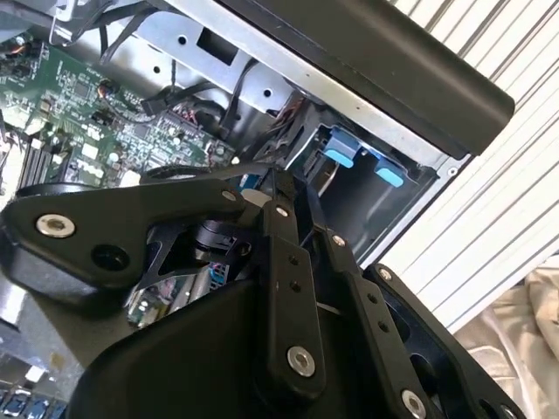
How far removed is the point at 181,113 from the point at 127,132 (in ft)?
0.19

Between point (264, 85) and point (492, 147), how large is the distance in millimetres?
257

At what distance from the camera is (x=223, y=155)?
33.0cm

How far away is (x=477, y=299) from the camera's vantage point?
17.72 inches

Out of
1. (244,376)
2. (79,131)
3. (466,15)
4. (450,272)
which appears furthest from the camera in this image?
(450,272)

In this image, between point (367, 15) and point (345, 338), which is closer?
point (345, 338)

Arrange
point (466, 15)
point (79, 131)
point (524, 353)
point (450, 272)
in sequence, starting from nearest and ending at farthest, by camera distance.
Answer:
point (466, 15)
point (79, 131)
point (450, 272)
point (524, 353)

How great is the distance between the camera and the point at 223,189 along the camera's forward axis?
0.370 ft

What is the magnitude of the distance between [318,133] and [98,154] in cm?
24.1

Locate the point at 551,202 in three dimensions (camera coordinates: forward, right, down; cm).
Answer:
(37.7, 30.1, -0.6)

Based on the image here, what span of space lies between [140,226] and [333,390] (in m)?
0.05

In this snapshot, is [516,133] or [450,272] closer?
[516,133]

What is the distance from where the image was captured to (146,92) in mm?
314

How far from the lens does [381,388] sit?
0.217ft

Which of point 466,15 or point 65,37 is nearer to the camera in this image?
point 65,37

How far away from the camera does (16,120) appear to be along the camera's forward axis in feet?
1.03

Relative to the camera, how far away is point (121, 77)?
0.31 metres

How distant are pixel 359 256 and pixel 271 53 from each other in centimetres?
13.2

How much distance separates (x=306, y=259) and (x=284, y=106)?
0.16 meters

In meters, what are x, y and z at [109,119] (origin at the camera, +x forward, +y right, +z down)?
(0.314, -0.154, -0.082)

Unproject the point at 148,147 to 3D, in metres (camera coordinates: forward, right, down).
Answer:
(0.327, -0.124, -0.058)

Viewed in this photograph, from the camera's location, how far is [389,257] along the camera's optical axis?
0.41 m

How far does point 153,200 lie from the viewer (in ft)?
0.29
